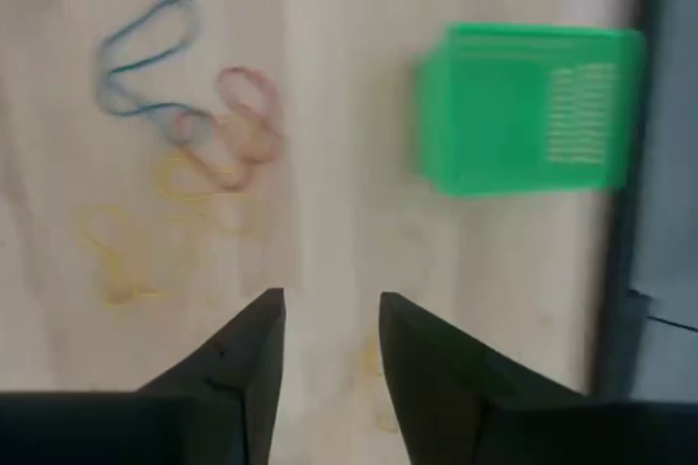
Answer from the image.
Which direction, left or right, aligns the end effector with the green basket at 525,88? Right.
The green basket at 525,88: how far above or below the gripper axis, as the wrist camera sees it? Measure in m. 0.048 metres up.
Tell me the along-axis distance from the gripper's tips to the green basket at 525,88. Measure in m. Roughly 0.275 metres.
